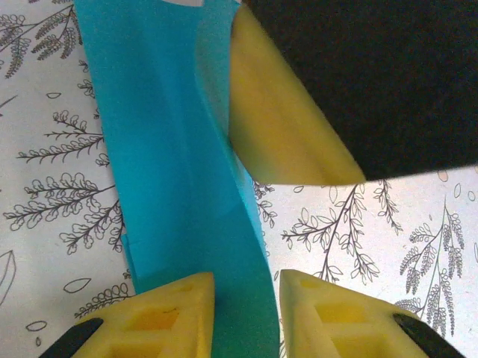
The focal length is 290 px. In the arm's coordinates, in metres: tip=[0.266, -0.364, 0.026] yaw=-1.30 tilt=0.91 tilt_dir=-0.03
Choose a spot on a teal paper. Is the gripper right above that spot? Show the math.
Teal paper: pixel (187, 194)
Going straight down, the gripper lands at: (247, 285)
Offset right in the picture ≈ -0.021 m
Offset up in the picture ≈ 0.031 m
Picture right, in the arm's axes = (cos(yaw), sin(yaw)) = (cos(-1.30), sin(-1.30)) = (0.267, -0.964)
Picture up, in the arm's axes = (-sin(yaw), cos(yaw)) = (0.964, 0.267)
Move = offset right · picture right + offset up · picture up = -0.021 · (0.267, -0.964) + 0.031 · (0.964, 0.267) = (0.024, 0.029) m
Goal = tip + move = (0.266, -0.364) + (0.024, 0.029) = (0.290, -0.335) m
Distance to move = √(0.024² + 0.029²) = 0.038 m
Lined up (within 0.02 m)? 0.038 ≥ 0.02, so no
